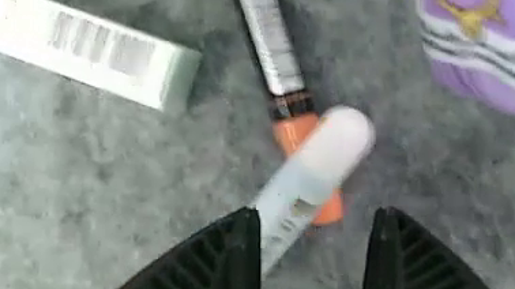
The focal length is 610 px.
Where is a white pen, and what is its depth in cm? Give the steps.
Position in the image: (307, 172)
Edge pixels: (279, 167), (323, 203)
Size in the image = √((323 - 279)² + (203 - 167)²) = 57 px
Real size ≈ 1.3 cm
Depth = focal length · real size / size in the image = 610 · 1.3 / 57 = 13.9 cm
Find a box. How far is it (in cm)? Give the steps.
Position in the image: (68, 47)
Edge pixels: (57, 74), (80, 9)
Size in the image = √((80 - 57)² + (74 - 9)²) = 69 px
Real size ≈ 1.6 cm
Depth = focal length · real size / size in the image = 610 · 1.6 / 69 = 14.1 cm
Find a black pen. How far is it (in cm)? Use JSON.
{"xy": [245, 6], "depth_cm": 14.3}
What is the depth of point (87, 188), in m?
0.160
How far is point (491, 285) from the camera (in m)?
0.145
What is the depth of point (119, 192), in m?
0.159
